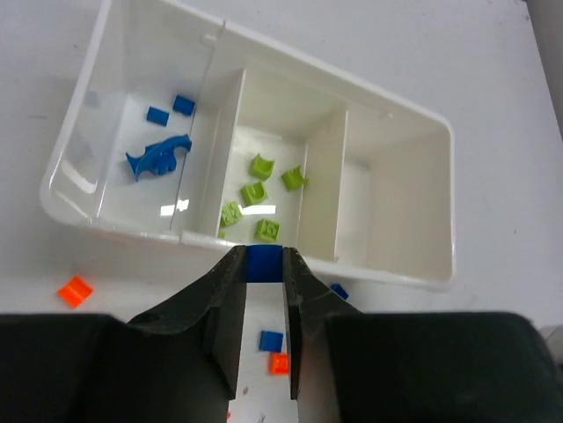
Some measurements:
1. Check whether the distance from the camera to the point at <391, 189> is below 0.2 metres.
no
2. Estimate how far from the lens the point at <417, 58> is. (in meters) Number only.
0.431
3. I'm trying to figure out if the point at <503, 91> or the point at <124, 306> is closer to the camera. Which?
point at <124, 306>
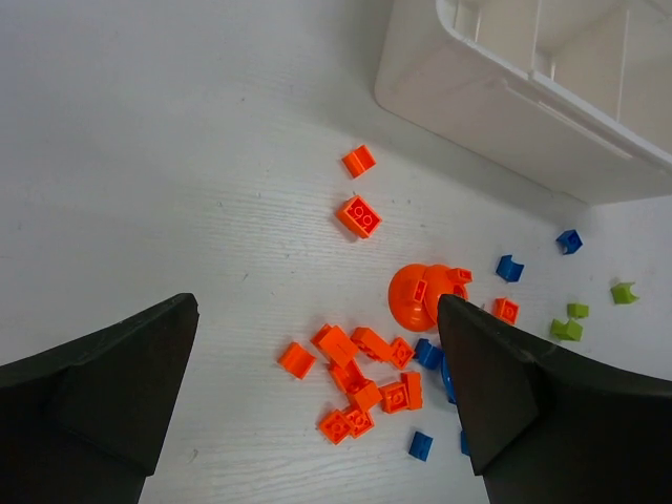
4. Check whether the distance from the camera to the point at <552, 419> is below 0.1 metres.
yes
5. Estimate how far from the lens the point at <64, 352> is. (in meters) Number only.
0.090
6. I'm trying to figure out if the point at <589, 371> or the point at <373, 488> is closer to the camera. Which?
point at <589, 371>
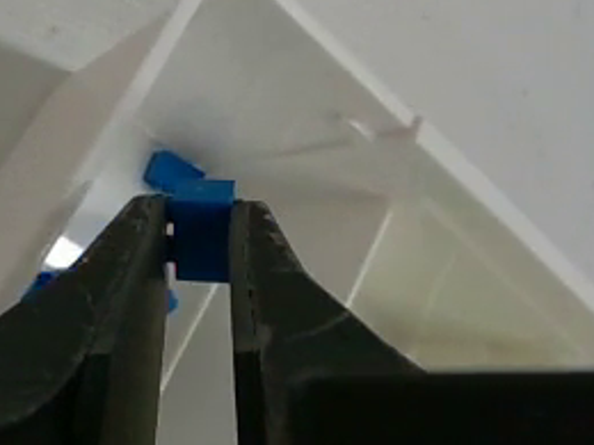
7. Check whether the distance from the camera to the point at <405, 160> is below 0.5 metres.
yes
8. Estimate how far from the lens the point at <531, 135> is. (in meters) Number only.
0.387
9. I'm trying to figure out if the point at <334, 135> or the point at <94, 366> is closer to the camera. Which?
point at <94, 366>
